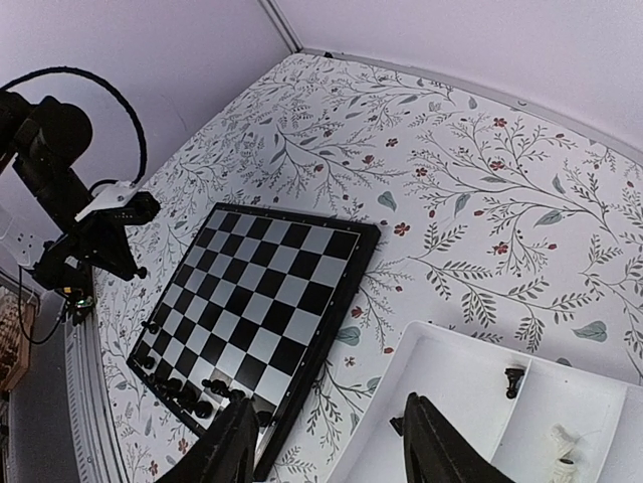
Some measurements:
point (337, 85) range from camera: 58.7 centimetres
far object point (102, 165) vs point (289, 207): point (102, 165)
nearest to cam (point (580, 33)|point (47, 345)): point (580, 33)
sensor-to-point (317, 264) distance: 36.0 centimetres
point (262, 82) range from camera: 75.6 centimetres
